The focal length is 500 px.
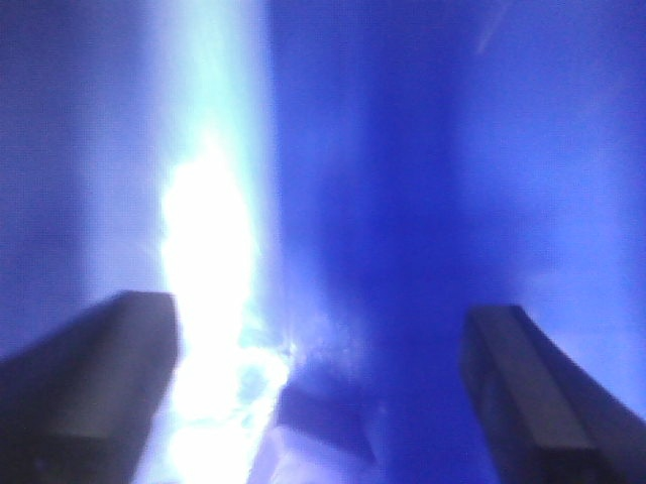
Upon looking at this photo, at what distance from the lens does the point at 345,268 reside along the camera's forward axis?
268 mm

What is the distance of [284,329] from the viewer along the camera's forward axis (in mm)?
250

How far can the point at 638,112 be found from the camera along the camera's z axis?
261mm

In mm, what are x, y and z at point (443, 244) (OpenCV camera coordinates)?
(72, 13, 273)

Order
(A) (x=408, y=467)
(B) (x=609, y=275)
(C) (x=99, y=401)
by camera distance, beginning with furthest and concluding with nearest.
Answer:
1. (B) (x=609, y=275)
2. (A) (x=408, y=467)
3. (C) (x=99, y=401)

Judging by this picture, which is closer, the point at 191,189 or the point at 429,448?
the point at 429,448

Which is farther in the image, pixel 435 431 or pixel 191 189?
pixel 191 189

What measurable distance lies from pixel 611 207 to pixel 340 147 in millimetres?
148

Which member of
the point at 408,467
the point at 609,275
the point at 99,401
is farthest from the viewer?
the point at 609,275

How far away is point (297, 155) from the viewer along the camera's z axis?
28.1cm

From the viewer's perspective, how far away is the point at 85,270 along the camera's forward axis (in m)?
0.262

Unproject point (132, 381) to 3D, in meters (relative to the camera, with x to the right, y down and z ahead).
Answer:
(-0.031, 0.028, 0.087)

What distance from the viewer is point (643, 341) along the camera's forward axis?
261 mm

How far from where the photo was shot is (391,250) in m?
0.271

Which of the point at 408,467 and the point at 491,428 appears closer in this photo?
the point at 491,428

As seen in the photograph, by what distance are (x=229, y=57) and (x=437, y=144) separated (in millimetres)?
128

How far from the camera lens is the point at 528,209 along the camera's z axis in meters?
0.276

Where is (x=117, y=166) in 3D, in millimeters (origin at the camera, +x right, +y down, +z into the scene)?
(-107, -30, 276)

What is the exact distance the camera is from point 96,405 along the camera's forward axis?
7.6cm

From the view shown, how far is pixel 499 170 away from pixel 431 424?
5.54 inches

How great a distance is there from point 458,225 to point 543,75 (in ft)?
0.323

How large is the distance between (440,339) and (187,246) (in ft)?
0.471

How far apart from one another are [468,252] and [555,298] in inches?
2.07
